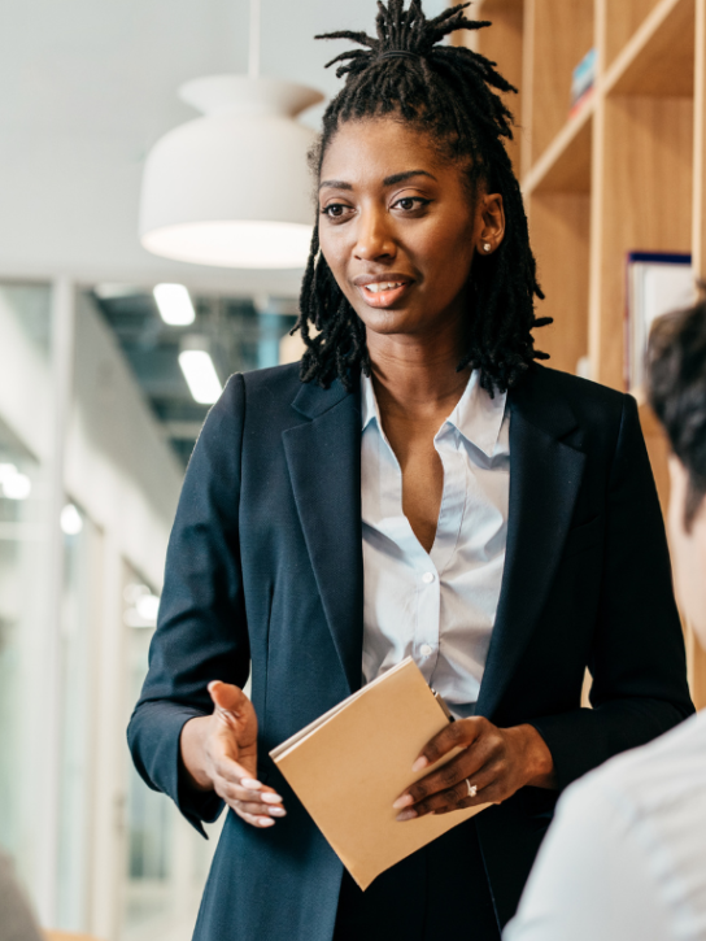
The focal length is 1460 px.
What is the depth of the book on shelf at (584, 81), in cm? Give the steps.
Endpoints: (591, 47), (570, 115)
Physical size ≈ 15.8 cm
Apparent size = √((591 − 570)² + (115 − 47)²) = 71 px
Depth = focal length × physical size ÷ apparent size = 1460 × 15.8 ÷ 71 = 324.9 cm
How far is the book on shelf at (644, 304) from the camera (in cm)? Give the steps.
Endpoints: (646, 252), (643, 400)
Physical size ≈ 29.4 cm
Apparent size = √((646 − 643)² + (400 − 252)²) = 148 px
Depth = focal length × physical size ÷ apparent size = 1460 × 29.4 ÷ 148 = 290.0 cm
